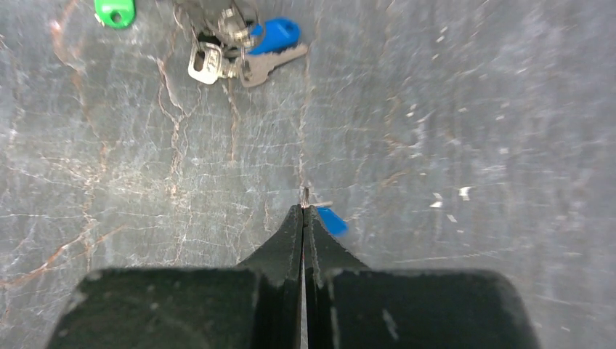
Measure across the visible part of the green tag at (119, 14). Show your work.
Actual size ≈ 2.3 cm
Edge pixels: (96, 14), (134, 14)
Size in pixels = 134 − 96 = 38 px
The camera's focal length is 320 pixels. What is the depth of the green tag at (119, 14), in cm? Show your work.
Depth = focal length × actual size / size in pixels = 320 × 2.3 / 38 = 19.4 cm
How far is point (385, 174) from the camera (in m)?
0.235
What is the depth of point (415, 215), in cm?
24.1
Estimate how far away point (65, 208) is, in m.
0.206
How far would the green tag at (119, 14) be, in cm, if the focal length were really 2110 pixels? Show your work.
Depth = focal length × actual size / size in pixels = 2110 × 2.3 / 38 = 127.7 cm
